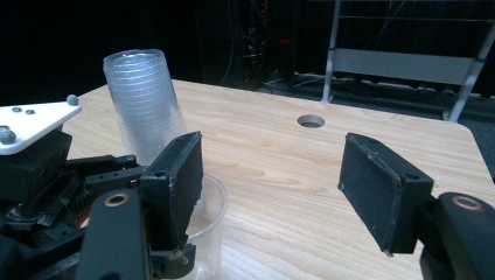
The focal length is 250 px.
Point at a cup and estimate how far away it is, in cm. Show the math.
Position in the image: (150, 120)
Endpoints: (116, 113), (175, 98)
Apparent size = sqrt((175 - 116)^2 + (113 - 98)^2) = 61 px
Real size ≈ 5.0 cm
Distance from the camera = focal length * real size / apparent size = 250 * 5.0 / 61 = 20.5 cm
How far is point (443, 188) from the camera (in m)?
0.315
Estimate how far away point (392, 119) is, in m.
0.458
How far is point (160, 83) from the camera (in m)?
0.209
